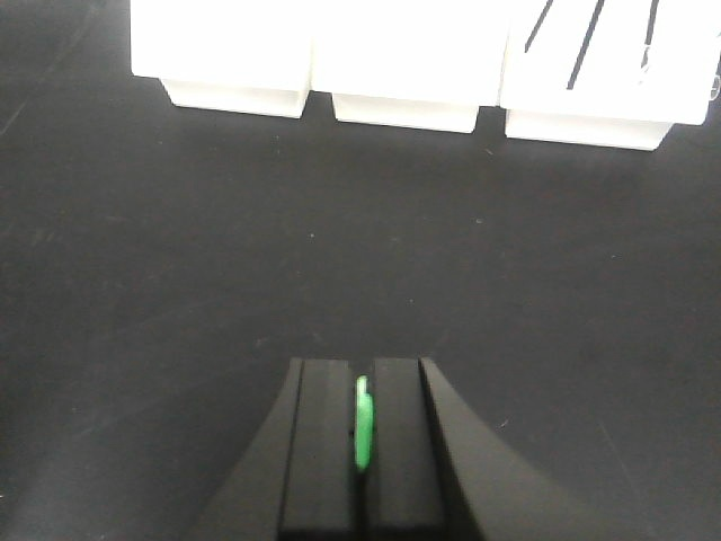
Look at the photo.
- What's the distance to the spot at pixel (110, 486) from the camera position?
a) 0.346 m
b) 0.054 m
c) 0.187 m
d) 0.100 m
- a)
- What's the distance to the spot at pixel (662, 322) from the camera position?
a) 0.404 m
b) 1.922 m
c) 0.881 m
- a)
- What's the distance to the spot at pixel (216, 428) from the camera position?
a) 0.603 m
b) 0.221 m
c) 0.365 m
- c)
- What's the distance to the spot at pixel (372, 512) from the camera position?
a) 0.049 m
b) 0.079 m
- b)
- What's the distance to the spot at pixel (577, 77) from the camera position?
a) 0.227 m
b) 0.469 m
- b)
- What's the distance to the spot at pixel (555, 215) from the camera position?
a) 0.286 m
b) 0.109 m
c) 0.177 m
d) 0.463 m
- d)
